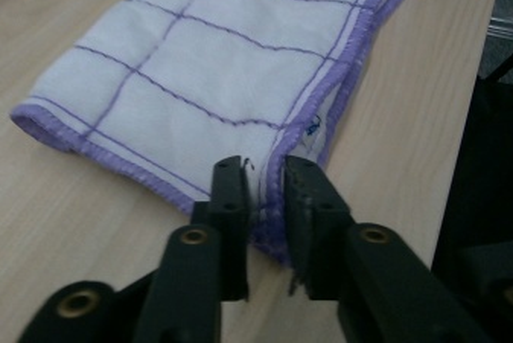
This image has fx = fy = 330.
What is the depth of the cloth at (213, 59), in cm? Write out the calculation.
True size ≈ 12.9 cm
Edge pixels: (107, 11), (340, 117)
Apparent size = sqrt((340 - 107)^2 + (117 - 11)^2) = 256 px
Distance from the camera = focal length * true size / apparent size = 330 * 12.9 / 256 = 16.6 cm
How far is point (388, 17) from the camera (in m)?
0.179
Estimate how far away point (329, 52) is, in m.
0.153
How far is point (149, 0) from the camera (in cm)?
17.7
